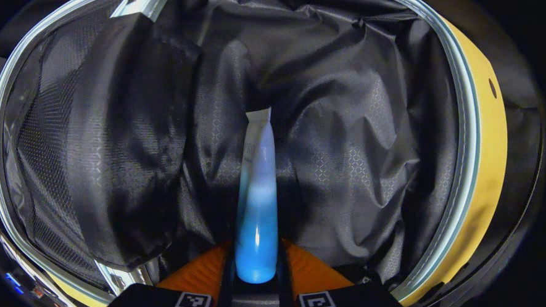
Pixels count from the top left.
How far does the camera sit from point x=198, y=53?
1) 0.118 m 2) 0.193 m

1

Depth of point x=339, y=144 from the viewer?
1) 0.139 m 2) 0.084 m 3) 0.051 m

1

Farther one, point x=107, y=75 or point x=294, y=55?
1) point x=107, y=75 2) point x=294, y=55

2

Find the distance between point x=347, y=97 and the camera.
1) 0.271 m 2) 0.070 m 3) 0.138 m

3

